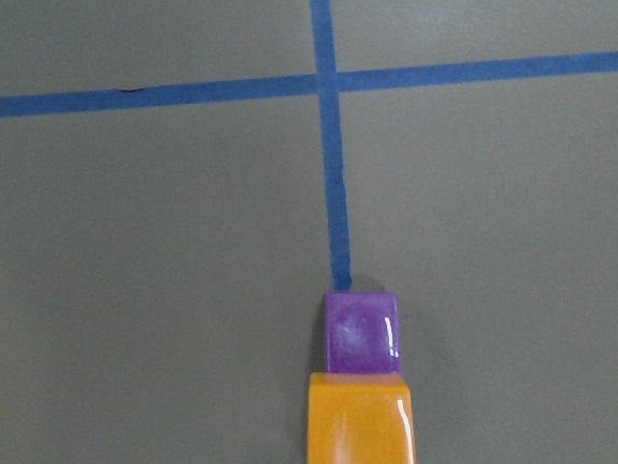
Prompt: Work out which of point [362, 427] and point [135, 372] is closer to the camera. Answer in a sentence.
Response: Out of point [362, 427] and point [135, 372], closest to the camera is point [362, 427].

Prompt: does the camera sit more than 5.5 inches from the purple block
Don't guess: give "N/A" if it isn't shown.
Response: yes

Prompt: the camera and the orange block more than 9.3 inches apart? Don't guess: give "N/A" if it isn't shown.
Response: no

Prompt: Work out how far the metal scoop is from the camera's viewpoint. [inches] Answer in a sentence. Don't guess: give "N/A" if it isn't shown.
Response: N/A

